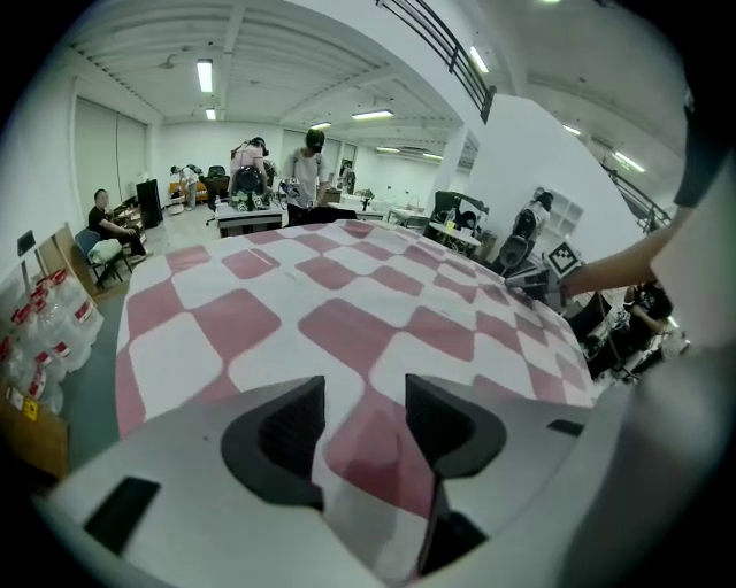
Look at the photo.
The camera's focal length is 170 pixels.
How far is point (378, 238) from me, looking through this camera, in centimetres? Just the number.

41.4

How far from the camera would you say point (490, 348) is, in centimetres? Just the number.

17.3

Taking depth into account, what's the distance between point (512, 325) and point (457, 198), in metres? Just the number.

2.776

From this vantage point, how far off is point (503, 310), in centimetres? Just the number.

26.1

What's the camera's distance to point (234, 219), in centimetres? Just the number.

124.3

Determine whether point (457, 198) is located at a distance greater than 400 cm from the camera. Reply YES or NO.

NO

